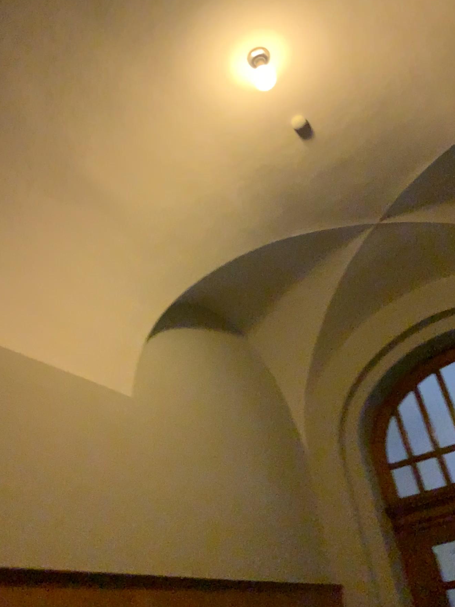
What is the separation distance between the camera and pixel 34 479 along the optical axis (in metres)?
2.80

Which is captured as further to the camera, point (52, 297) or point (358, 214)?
point (358, 214)

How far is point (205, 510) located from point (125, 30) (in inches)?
122

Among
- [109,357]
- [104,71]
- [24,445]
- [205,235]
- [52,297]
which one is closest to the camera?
[24,445]

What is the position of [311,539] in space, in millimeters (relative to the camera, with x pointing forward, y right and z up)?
(4979, 755, -2103)

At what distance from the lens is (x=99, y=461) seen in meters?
3.24

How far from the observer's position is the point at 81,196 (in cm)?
342

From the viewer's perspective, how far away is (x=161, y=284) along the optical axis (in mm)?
4100

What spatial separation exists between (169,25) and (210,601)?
136 inches

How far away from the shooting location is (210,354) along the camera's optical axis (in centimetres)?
499

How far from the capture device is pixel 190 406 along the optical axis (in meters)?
4.32

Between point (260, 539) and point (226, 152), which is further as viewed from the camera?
point (260, 539)

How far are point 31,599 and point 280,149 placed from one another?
3037mm

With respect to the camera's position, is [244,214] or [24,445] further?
[244,214]

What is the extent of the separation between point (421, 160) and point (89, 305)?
2563mm

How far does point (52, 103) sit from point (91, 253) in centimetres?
95

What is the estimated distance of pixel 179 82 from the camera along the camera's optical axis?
3.31 metres

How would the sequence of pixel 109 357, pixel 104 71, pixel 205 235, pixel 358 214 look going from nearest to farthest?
pixel 104 71
pixel 109 357
pixel 205 235
pixel 358 214

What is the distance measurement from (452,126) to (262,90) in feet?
4.28

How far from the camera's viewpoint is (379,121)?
3712 mm

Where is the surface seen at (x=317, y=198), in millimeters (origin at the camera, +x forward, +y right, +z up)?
(4342, 703, 817)

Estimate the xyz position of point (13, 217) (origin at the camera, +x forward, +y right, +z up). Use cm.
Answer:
(314, -121, 49)

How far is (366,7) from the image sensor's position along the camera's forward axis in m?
3.00
